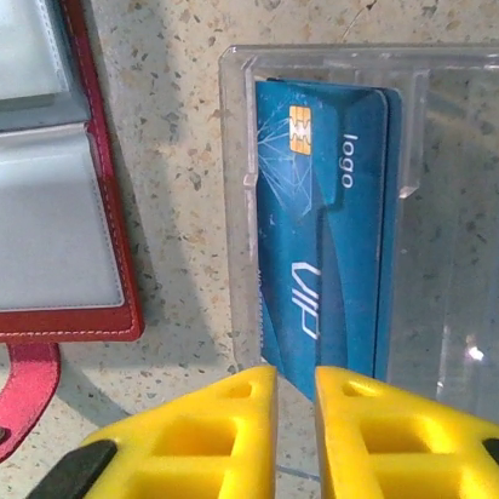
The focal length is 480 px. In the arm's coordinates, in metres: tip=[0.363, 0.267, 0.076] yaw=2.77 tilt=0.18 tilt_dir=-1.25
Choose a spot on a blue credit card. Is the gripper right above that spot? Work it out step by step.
Blue credit card: pixel (326, 181)
Going straight down, the gripper lands at: (308, 314)
Gap right in the image ≈ 0.004 m
Gap up in the image ≈ 0.036 m
Image right, in the arm's axes = (cos(yaw), sin(yaw)) = (cos(2.77), sin(2.77)) = (-0.932, 0.363)
Image up, in the arm's axes = (-sin(yaw), cos(yaw)) = (-0.363, -0.932)
Move = gap right × image right + gap up × image up = 0.004 × (-0.932, 0.363) + 0.036 × (-0.363, -0.932) = (-0.017, -0.032) m
New position = tip + move = (0.363, 0.267) + (-0.017, -0.032) = (0.346, 0.235) m
Distance to move = √((-0.017)² + (-0.032)²) = 0.036 m
Lined up (within 0.02 m)? 0.036 ≥ 0.02, so no
